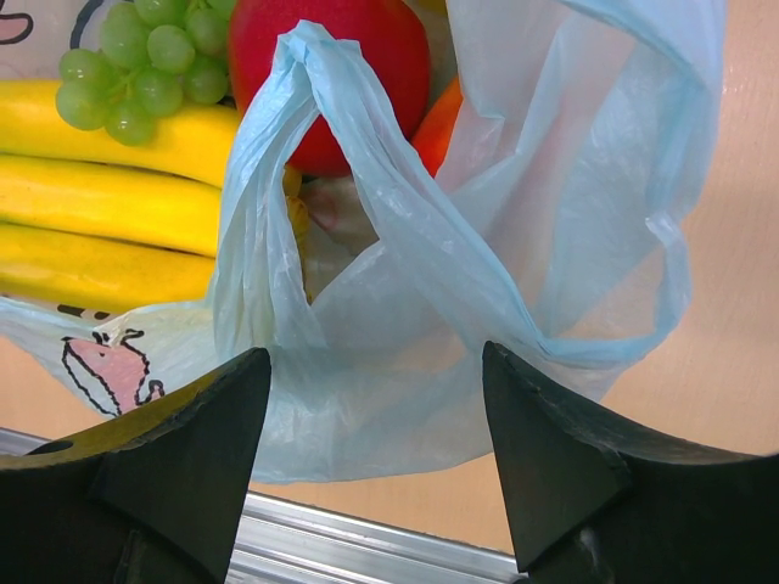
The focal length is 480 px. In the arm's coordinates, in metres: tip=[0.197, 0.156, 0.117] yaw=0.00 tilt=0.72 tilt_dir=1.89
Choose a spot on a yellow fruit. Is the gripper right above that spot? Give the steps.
Yellow fruit: at (55, 267)
Where the gripper would land: (382, 350)
Offset right in the picture ≈ -0.147 m
Offset up in the picture ≈ 0.022 m
Picture right, in the arm's axes = (cos(yaw), sin(yaw)) = (cos(0.00), sin(0.00)) = (1.000, 0.000)
Picture up, in the arm's axes = (-sin(yaw), cos(yaw)) = (0.000, 1.000)
Move = offset right · picture right + offset up · picture up = -0.147 · (1.000, 0.000) + 0.022 · (0.000, 1.000) = (-0.147, 0.022) m
New position = tip + move = (0.197, 0.156) + (-0.147, 0.022) = (0.050, 0.178) m
Length of the move = √((-0.147)² + 0.022²) = 0.149 m
Lined up (within 0.02 m)? 0.149 ≥ 0.02, so no
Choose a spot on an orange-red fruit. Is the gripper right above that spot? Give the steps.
Orange-red fruit: at (387, 29)
Where the gripper would land: (382, 350)
Offset right in the picture ≈ -0.004 m
Offset up in the picture ≈ 0.104 m
Picture right, in the arm's axes = (cos(yaw), sin(yaw)) = (cos(0.00), sin(0.00)) = (1.000, 0.000)
Picture up, in the arm's axes = (-sin(yaw), cos(yaw)) = (0.000, 1.000)
Move = offset right · picture right + offset up · picture up = -0.004 · (1.000, 0.000) + 0.104 · (0.000, 1.000) = (-0.004, 0.104) m
New position = tip + move = (0.197, 0.156) + (-0.004, 0.104) = (0.193, 0.260) m
Length of the move = √((-0.004)² + 0.104²) = 0.104 m
Lined up (within 0.02 m)? 0.104 ≥ 0.02, so no
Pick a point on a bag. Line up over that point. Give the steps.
Bag: at (553, 108)
Where the gripper would land: (382, 350)
Offset right in the picture ≈ 0.051 m
Offset up in the picture ≈ 0.078 m
Picture right, in the arm's axes = (cos(yaw), sin(yaw)) = (cos(0.00), sin(0.00)) = (1.000, 0.000)
Picture up, in the arm's axes = (-sin(yaw), cos(yaw)) = (0.000, 1.000)
Move = offset right · picture right + offset up · picture up = 0.051 · (1.000, 0.000) + 0.078 · (0.000, 1.000) = (0.051, 0.078) m
New position = tip + move = (0.197, 0.156) + (0.051, 0.078) = (0.248, 0.234) m
Length of the move = √(0.051² + 0.078²) = 0.093 m
Lined up before the move (within 0.02 m)? 0.093 ≥ 0.02, so no
